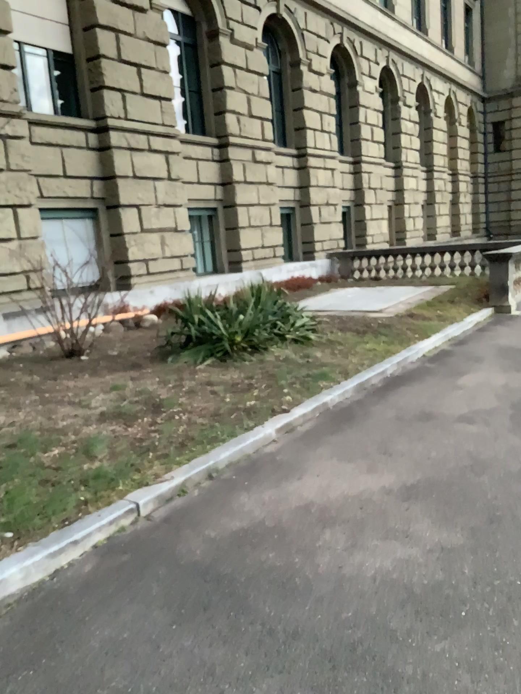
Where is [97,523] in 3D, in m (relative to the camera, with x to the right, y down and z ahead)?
(-0.88, 1.00, 3.15)

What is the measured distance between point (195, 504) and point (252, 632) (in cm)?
118

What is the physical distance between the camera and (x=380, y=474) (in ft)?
12.2

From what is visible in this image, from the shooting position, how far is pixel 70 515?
3213 mm

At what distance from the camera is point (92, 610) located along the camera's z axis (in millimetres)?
2527

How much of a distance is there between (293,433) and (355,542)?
1691 mm

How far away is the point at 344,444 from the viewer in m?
4.30

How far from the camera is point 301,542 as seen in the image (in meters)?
2.97

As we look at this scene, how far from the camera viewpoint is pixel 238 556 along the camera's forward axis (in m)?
2.88

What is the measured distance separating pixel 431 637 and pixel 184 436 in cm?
246

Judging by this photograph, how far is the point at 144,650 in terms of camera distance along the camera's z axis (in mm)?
2256

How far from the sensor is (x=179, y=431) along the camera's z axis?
14.5ft

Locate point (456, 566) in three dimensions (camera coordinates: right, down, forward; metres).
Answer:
(0.91, 1.05, 2.69)

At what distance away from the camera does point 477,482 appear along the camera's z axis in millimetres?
3508

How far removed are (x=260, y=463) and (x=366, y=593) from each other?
1.58m

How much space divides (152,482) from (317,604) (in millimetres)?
1461

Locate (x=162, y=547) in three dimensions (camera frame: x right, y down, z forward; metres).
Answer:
(-0.50, 1.08, 2.99)
